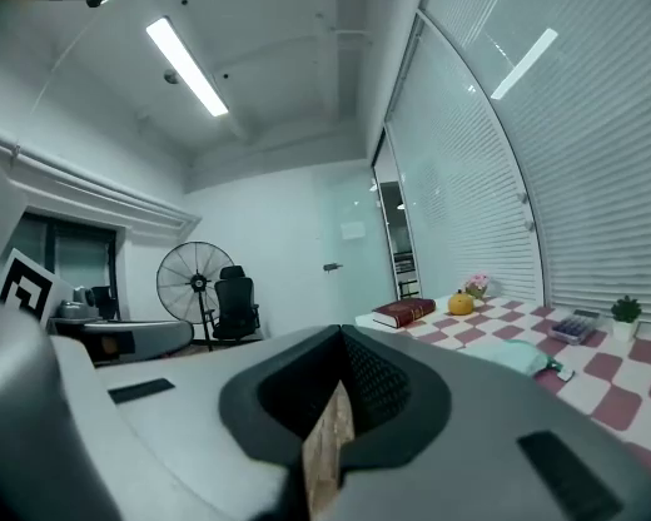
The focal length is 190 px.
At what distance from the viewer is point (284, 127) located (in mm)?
2561

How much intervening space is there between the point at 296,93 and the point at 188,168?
2.186 metres

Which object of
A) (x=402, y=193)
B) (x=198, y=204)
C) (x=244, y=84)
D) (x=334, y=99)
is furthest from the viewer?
(x=198, y=204)

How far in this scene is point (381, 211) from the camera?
7.786 ft

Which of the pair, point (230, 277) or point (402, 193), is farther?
point (230, 277)

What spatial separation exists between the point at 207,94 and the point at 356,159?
201.4cm

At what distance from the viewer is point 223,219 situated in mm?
2556

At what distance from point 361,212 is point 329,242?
0.574 metres

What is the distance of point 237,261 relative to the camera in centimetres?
252.3

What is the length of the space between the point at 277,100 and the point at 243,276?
2498 mm

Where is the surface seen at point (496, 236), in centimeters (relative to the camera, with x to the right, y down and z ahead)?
(69.1, -8.1, 59.0)

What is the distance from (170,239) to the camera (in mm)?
2504

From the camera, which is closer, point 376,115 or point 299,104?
point 376,115

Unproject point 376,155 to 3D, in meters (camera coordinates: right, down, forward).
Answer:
(0.635, -1.323, 2.114)

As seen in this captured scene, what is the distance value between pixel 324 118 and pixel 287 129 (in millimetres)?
633

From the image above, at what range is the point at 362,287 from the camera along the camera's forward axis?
2368mm

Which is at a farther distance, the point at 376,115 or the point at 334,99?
the point at 334,99

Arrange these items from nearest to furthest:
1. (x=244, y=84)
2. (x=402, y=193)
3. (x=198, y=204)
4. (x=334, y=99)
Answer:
(x=402, y=193)
(x=244, y=84)
(x=334, y=99)
(x=198, y=204)

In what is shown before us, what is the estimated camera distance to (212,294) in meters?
2.177

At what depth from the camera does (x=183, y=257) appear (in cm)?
152.2

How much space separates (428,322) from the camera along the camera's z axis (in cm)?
61.2

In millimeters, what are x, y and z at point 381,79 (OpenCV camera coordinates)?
(487, -1651, 1224)

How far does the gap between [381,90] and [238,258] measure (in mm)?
2616
